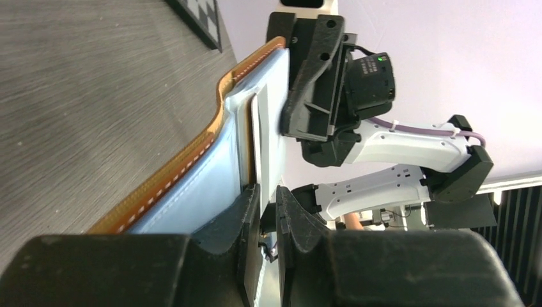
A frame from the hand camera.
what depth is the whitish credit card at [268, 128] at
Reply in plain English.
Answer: The whitish credit card at [268, 128] sits 14.0 centimeters from the camera.
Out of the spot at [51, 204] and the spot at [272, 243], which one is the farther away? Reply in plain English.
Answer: From the camera's viewpoint, the farther of the spot at [51, 204] and the spot at [272, 243] is the spot at [272, 243].
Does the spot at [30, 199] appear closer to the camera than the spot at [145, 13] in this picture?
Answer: Yes.
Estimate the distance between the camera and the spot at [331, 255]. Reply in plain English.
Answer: The spot at [331, 255] has a depth from the camera of 3.4 centimeters.
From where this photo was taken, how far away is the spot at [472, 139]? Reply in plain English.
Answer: The camera depth at the spot at [472, 139] is 42.8 centimeters.
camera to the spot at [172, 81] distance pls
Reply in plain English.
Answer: The range from the camera to the spot at [172, 81] is 39.4 centimeters.
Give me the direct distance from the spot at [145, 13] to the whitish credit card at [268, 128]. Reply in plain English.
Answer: The whitish credit card at [268, 128] lies at a distance from the spot at [145, 13] of about 32.5 centimeters.
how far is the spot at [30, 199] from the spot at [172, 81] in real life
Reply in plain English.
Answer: The 3D distance between the spot at [172, 81] and the spot at [30, 199] comes to 24.8 centimeters.
